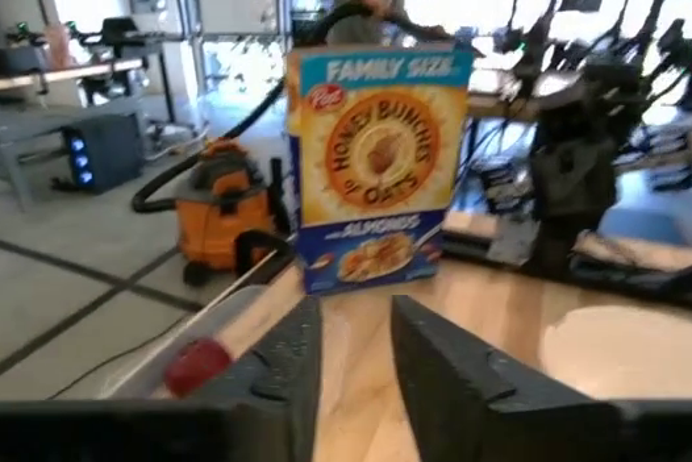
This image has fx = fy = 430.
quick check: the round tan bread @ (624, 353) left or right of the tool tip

Right

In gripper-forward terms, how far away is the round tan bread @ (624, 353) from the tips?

251 mm

